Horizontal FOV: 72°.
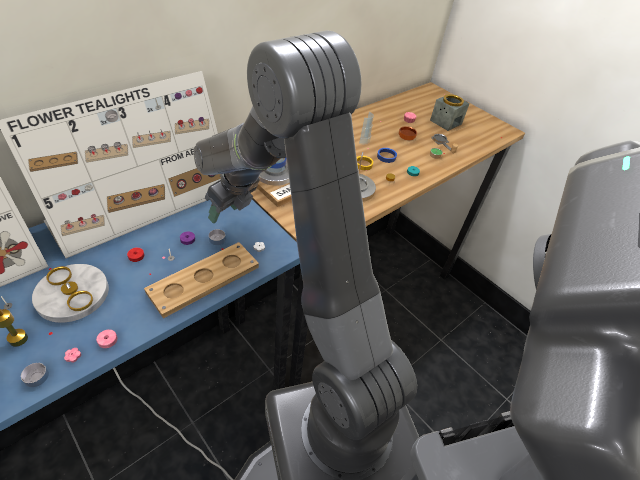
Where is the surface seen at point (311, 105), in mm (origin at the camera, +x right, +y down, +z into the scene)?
(-9, -139, 452)

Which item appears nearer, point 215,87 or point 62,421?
point 215,87

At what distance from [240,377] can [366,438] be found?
1.070 meters

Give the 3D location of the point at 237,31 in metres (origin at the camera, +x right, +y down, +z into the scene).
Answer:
(-0.201, -0.509, 1.067)

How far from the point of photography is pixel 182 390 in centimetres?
159.1

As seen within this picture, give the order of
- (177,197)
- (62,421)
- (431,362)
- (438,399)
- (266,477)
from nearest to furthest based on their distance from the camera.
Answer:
(177,197) → (266,477) → (62,421) → (438,399) → (431,362)

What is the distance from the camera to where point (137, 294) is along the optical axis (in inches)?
35.76

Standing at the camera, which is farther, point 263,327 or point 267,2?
point 263,327

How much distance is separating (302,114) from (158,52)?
0.684 meters

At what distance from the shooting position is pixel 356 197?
1.747ft

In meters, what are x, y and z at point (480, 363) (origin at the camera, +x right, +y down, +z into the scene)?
(0.656, 0.505, 1.788)

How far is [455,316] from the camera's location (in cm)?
194.1

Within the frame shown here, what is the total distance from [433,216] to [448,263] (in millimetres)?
230

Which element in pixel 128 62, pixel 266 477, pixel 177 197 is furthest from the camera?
pixel 266 477

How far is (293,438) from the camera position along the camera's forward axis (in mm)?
767

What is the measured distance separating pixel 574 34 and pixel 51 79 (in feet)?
4.580

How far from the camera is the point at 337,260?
0.540 metres

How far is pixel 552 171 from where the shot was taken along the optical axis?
60.28 inches

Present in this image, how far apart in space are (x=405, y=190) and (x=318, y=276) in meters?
0.746

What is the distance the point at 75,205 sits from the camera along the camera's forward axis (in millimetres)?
930

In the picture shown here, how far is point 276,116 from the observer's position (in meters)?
0.471

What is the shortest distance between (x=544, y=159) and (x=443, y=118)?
1.296ft

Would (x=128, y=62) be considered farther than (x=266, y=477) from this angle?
No
